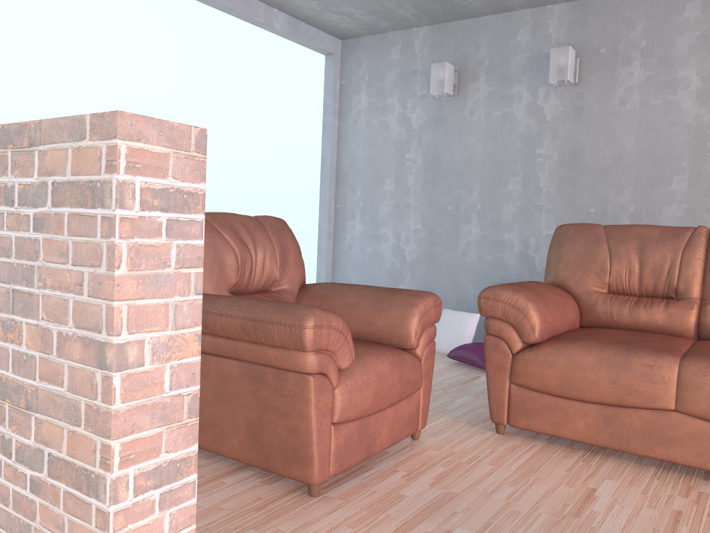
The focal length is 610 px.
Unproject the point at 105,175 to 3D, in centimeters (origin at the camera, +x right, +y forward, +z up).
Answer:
(-44, 107, 16)

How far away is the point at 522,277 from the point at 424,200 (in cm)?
98

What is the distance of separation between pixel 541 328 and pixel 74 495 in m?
1.95

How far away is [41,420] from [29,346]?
149 millimetres

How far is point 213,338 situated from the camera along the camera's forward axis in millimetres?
2100

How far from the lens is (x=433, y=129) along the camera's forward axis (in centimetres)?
476

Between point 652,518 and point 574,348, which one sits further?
point 574,348

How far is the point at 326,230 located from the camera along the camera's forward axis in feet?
17.2

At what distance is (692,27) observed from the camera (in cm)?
375

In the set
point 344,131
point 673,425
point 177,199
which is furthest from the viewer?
point 344,131

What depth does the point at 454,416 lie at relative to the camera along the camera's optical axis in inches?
116

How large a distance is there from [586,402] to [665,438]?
0.31 metres

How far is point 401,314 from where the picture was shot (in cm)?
247

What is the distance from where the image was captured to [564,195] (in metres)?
4.21

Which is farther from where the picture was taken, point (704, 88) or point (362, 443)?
point (704, 88)

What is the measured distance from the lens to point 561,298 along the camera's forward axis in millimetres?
2993

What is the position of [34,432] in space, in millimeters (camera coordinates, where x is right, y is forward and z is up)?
(-639, 1225, -331)

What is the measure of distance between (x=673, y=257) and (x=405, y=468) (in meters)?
1.68

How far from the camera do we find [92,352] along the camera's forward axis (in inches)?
43.6

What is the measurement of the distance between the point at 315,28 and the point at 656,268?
3272mm

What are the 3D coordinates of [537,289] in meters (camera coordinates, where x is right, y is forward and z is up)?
(0.86, 2.89, -0.11)

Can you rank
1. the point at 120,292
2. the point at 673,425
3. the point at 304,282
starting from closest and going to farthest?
the point at 120,292
the point at 673,425
the point at 304,282

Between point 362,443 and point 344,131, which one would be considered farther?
point 344,131
